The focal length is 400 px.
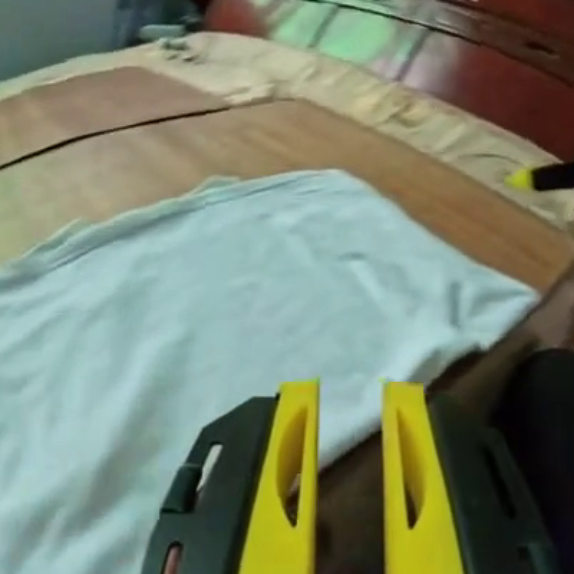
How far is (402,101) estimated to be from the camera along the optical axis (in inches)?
47.62

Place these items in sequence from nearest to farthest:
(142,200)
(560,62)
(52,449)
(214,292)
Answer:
(52,449) < (214,292) < (142,200) < (560,62)

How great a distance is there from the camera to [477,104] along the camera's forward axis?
115.0cm

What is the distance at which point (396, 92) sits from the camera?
1.24 m

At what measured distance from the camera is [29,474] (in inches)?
12.31

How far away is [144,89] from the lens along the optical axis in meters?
1.33

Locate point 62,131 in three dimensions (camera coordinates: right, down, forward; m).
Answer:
(-0.611, -0.449, 1.014)

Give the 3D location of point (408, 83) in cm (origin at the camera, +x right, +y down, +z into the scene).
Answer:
(38.7, -72.3, 131.2)

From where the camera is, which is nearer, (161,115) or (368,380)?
(368,380)

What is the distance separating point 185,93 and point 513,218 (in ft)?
3.49

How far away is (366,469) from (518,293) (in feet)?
1.21

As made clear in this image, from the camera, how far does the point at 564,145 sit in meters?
0.99

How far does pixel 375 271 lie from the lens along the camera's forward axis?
57.8 cm

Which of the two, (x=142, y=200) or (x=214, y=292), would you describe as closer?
(x=214, y=292)

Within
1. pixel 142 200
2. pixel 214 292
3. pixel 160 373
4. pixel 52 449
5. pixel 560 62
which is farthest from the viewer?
pixel 560 62

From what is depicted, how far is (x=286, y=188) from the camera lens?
2.488 feet

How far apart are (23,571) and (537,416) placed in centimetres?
58.5

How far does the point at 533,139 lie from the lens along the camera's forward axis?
41.20 inches

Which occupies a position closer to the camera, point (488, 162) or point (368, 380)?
point (368, 380)

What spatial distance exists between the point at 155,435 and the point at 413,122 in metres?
1.11

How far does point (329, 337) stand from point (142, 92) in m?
1.22

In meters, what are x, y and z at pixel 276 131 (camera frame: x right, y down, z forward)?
(-0.036, -0.411, 1.059)

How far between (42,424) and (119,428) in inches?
3.45
